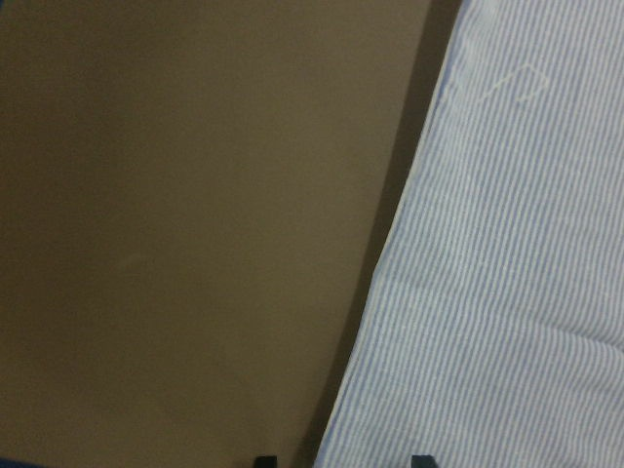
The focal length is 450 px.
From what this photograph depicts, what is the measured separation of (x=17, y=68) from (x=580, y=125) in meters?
0.197

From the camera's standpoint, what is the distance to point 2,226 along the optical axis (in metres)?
0.144

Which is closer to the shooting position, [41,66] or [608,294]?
[41,66]

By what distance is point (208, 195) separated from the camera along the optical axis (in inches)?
5.99

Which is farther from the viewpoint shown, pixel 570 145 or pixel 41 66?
pixel 570 145

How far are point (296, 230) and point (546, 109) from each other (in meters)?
0.103

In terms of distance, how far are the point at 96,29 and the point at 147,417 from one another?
0.422ft

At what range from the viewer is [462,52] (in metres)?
0.162

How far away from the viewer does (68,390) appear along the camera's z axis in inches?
5.76

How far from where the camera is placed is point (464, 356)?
161 millimetres

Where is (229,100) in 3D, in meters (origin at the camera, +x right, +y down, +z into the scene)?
(-0.028, -0.046, 0.153)

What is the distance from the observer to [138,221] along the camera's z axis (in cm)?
14.9

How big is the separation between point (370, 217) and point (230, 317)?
0.194 feet

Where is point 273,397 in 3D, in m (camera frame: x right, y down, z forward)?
(-0.013, 0.055, 0.154)

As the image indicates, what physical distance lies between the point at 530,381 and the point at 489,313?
29mm

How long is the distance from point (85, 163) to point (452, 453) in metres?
0.159

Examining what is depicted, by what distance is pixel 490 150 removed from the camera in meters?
0.164

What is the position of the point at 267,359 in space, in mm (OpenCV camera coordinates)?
(-15, 42, 154)

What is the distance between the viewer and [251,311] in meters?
0.154

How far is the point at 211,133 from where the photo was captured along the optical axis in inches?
6.01
